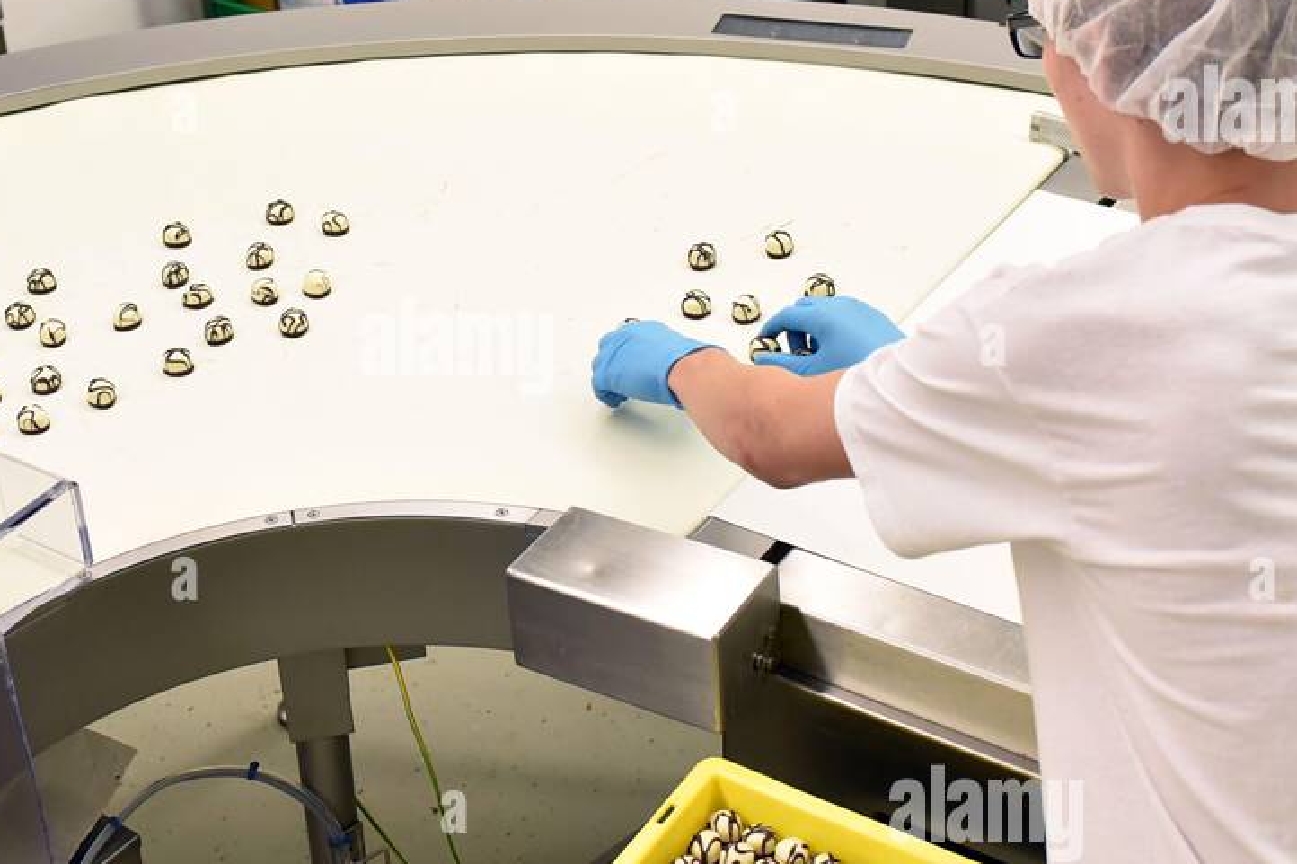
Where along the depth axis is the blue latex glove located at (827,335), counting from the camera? 2.8 m
